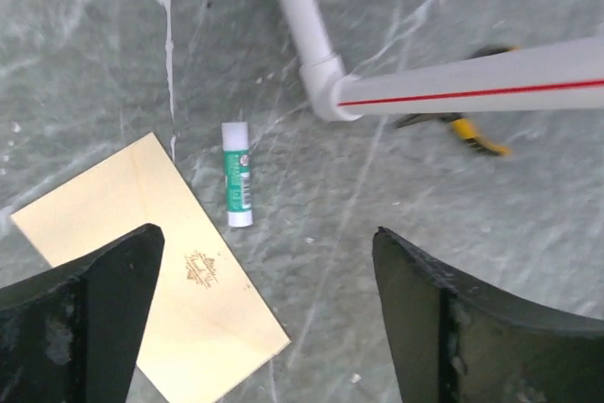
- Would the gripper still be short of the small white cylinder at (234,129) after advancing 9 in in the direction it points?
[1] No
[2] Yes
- 1
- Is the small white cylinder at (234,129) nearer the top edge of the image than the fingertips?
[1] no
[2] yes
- 2
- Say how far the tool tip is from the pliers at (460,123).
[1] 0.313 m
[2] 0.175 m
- 1
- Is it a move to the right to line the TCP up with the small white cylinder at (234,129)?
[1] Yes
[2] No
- 2
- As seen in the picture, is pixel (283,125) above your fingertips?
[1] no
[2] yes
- 2
